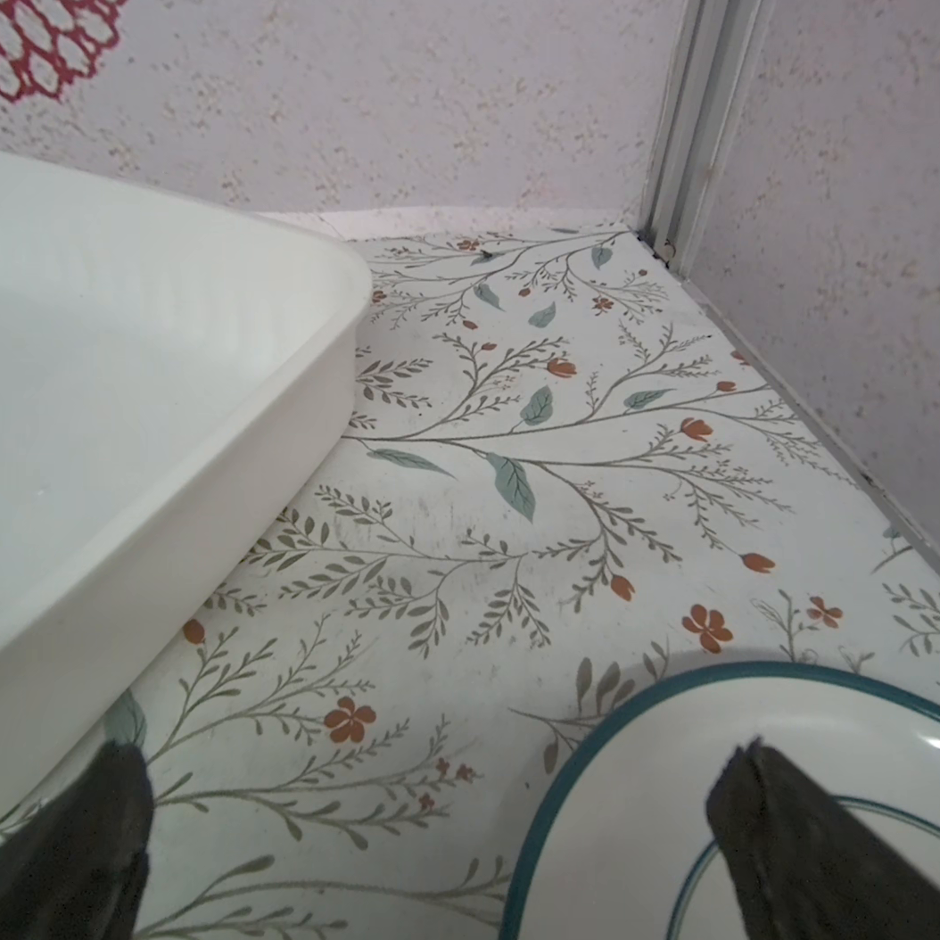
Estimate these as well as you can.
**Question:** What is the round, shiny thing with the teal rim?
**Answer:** A plate

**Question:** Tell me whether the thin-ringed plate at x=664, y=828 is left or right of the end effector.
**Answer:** Pretty sure it's right.

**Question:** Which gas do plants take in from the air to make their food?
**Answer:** Carbon dioxide

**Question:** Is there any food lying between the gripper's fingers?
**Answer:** No, there isn't.

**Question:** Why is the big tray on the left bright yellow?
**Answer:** It isn't yellow; it's white.

